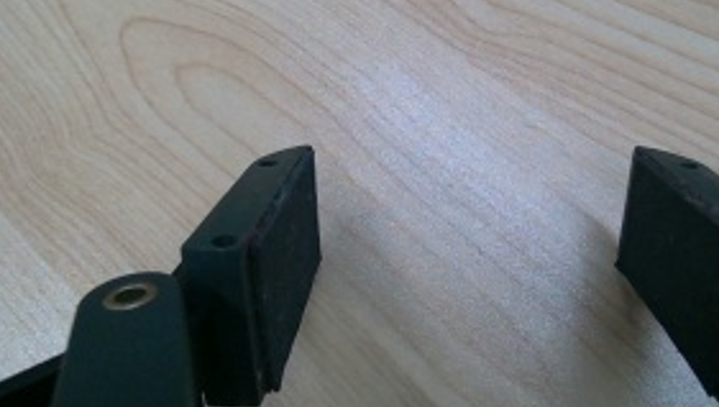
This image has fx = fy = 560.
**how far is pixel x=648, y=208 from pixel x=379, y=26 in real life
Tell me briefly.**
roughly 8.0cm

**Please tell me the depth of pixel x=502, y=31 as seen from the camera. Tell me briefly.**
Estimated at 13.0cm.

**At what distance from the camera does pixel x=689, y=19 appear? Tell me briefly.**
Maybe 12.6cm.

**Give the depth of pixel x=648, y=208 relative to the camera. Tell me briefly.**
Pixel x=648, y=208 sits about 8.1cm away.

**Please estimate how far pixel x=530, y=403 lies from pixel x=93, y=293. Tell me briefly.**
Roughly 7.0cm.

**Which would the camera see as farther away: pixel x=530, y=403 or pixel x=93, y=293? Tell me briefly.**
Farther: pixel x=530, y=403

